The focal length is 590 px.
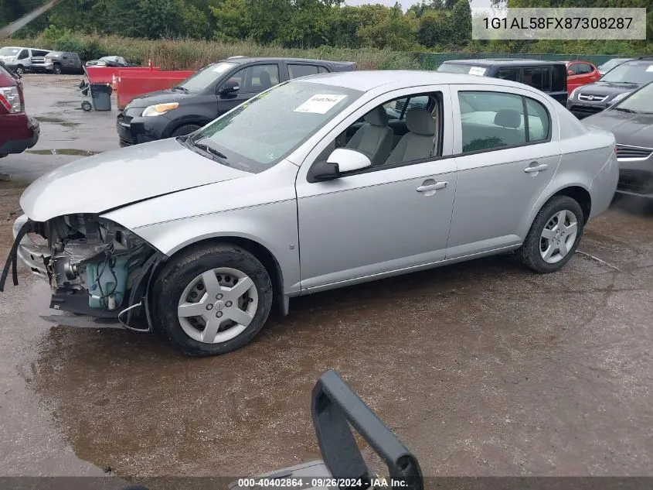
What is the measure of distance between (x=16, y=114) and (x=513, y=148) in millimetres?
6039

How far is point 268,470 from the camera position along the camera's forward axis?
2.83 meters

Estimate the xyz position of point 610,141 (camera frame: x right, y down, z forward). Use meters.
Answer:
(2.58, -0.94, 5.34)

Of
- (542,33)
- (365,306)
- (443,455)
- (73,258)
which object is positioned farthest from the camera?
(542,33)

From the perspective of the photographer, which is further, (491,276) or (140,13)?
(140,13)

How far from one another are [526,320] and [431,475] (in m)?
1.95

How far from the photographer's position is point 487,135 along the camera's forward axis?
15.2ft

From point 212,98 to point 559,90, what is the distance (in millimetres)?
6777

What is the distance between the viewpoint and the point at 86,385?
3.44m

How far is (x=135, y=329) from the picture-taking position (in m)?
3.59

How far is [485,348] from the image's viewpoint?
400 cm

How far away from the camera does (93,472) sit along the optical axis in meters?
2.77

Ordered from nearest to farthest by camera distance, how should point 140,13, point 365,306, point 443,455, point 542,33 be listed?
point 443,455
point 365,306
point 542,33
point 140,13

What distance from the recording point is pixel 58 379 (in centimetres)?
350

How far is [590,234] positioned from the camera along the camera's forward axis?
6.47 meters

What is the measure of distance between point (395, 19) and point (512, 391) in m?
51.2

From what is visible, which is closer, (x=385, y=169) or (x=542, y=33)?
(x=385, y=169)

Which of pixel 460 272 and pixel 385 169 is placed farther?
pixel 460 272

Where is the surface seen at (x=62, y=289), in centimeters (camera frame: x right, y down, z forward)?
(-161, 27, 360)

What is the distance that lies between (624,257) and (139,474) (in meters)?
4.95

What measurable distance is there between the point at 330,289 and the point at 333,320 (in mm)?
281

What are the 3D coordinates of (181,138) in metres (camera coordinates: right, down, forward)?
(-1.22, -0.90, 4.94)

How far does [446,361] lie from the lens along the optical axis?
3.83m
